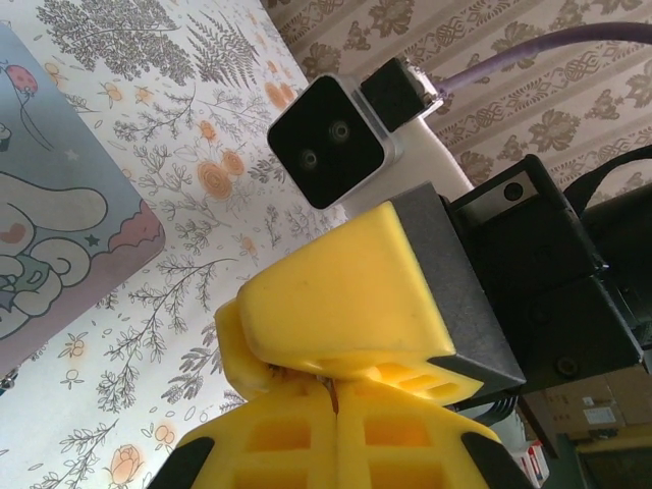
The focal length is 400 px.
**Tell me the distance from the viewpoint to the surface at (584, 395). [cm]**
168.4 centimetres

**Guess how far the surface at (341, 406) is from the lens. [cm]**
7.3 centimetres

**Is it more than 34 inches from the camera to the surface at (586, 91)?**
No

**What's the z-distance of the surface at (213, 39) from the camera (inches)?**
18.0 inches

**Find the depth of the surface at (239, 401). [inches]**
11.7 inches

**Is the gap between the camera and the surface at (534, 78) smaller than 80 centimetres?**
Yes

